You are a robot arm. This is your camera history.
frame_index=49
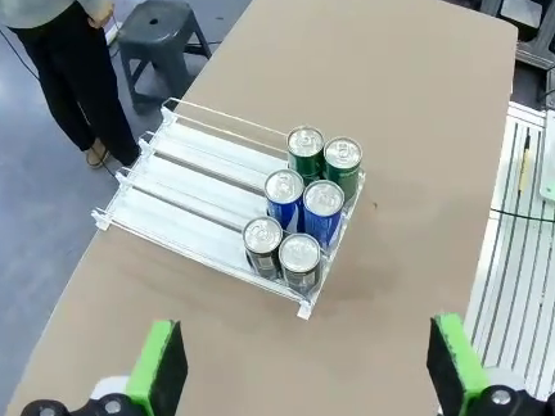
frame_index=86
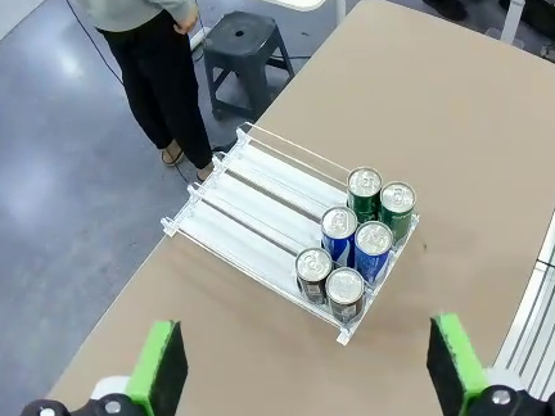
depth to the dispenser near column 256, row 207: 82.1 cm
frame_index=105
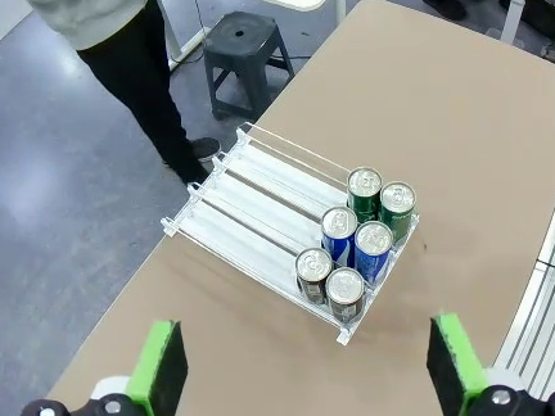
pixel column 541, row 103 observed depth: 86.0 cm
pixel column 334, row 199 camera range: 80.8 cm
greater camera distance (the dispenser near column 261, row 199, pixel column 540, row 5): pixel column 540, row 5
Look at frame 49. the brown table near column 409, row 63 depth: 86.4 cm
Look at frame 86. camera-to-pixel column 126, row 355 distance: 72.9 cm
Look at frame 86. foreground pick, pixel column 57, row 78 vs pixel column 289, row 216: pixel column 289, row 216
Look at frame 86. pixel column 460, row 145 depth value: 83.2 cm
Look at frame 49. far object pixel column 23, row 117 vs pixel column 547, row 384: pixel column 23, row 117
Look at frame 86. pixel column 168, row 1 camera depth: 110.2 cm
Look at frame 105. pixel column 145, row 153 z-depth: 208.0 cm
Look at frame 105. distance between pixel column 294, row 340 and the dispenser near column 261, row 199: 26.0 cm
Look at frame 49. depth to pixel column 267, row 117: 81.8 cm
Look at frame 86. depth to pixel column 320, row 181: 82.9 cm
